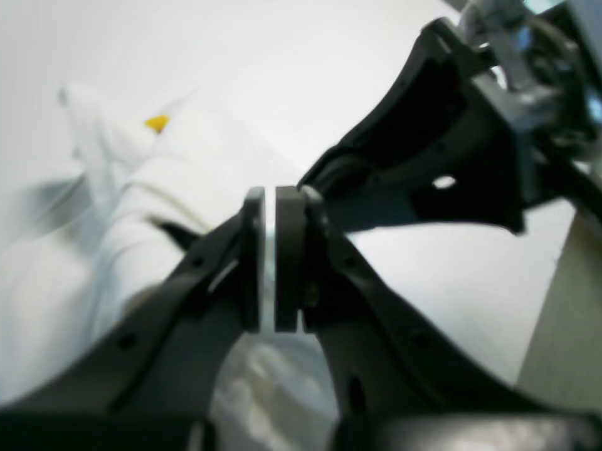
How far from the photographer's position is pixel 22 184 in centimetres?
21.0

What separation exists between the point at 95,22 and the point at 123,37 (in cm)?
2.7

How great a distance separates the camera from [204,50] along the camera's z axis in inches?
11.86

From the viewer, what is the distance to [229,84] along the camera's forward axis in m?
0.297

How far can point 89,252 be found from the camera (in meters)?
0.198

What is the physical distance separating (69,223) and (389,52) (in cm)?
35.6

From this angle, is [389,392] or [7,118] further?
[7,118]

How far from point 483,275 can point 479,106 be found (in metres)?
0.218

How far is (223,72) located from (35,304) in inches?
9.08

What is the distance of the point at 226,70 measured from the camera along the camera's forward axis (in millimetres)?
301

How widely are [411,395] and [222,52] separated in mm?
324

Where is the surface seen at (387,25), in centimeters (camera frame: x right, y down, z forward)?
(9.9, -23.2, 40.2)

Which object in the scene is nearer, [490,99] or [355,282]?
[355,282]

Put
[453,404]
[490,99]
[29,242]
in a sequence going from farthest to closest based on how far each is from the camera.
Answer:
[29,242] → [490,99] → [453,404]

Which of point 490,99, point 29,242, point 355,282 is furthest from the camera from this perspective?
point 29,242

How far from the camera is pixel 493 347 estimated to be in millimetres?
282

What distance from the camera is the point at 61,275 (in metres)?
0.187

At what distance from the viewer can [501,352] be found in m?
0.282

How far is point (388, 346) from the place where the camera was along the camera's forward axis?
63mm

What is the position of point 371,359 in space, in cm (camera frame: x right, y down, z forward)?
(1.4, 2.7, 6.9)

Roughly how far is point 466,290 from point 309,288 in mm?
247

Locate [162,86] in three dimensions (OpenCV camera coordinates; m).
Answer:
(-0.114, -0.114, 0.272)

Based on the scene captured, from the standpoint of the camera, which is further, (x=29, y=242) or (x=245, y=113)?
(x=245, y=113)
